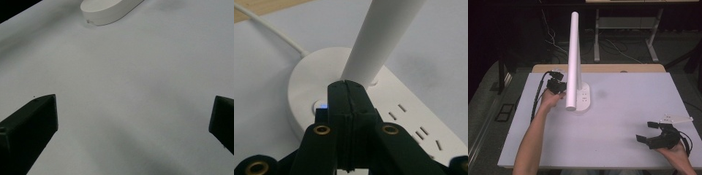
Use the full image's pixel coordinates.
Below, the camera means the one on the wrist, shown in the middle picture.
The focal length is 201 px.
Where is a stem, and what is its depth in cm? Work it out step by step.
Position in the image: (388, 25)
Edges: (368, 10), (402, 33)
Size in the image = √((402 − 368)² + (33 − 10)²) = 41 px
Real size ≈ 2.1 cm
Distance = focal length × real size ÷ size in the image = 201 × 2.1 ÷ 41 = 10.3 cm
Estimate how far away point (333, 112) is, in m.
0.078
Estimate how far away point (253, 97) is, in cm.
18.1
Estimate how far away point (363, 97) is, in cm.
8.9
